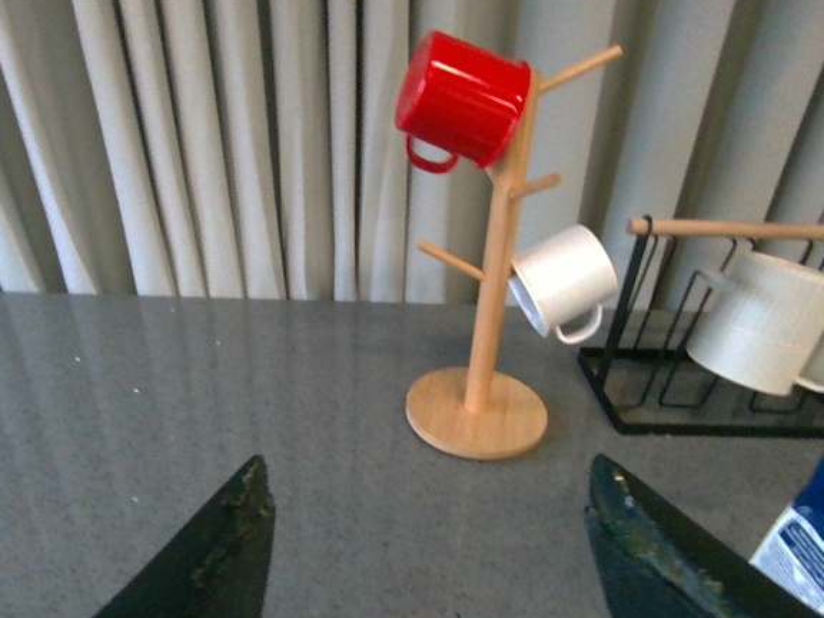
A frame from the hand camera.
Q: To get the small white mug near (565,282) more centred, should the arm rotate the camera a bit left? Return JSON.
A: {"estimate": "no"}
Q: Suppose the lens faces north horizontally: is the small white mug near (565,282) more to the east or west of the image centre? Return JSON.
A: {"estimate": "east"}
